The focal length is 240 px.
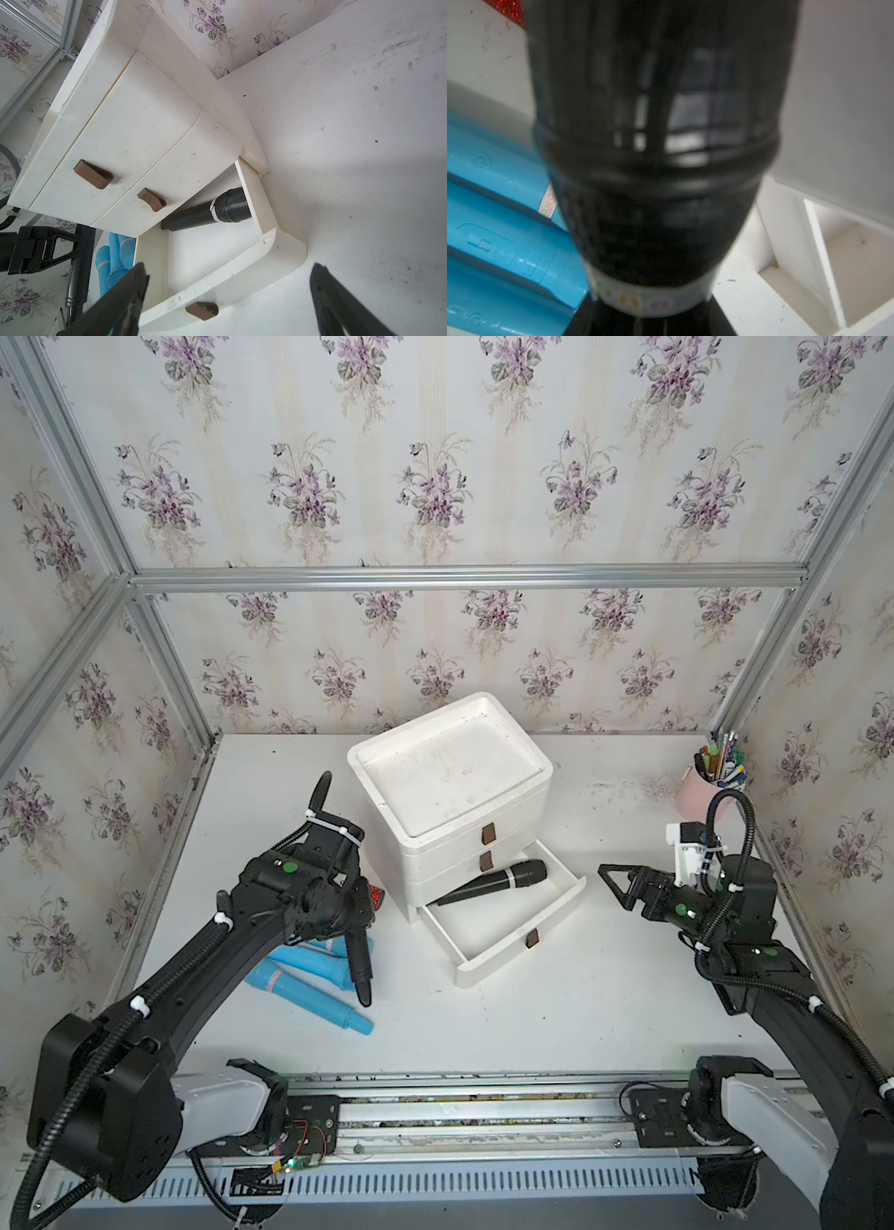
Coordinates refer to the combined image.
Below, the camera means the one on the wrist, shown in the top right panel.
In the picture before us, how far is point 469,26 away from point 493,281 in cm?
16.5

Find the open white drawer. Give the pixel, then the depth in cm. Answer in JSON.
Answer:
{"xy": [828, 279], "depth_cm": 17.5}

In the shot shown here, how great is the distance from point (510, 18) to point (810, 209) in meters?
0.217

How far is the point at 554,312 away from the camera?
0.177 metres

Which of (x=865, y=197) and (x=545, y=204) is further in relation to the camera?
(x=545, y=204)

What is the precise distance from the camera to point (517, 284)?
0.172 m

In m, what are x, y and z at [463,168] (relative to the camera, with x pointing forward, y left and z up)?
(0.133, 0.125, 0.000)

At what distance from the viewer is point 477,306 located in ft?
0.495

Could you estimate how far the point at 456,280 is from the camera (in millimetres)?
148

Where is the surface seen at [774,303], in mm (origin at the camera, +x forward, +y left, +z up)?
(276, -112, -137)

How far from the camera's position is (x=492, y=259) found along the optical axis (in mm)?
145

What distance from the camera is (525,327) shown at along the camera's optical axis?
0.541ft

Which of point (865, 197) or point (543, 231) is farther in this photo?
point (543, 231)

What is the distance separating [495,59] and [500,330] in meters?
0.174

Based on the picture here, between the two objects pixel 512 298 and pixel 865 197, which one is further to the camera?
pixel 512 298

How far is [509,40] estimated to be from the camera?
15.1cm

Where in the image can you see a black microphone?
(655, 132)

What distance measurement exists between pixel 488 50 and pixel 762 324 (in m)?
0.348

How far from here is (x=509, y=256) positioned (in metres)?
0.148
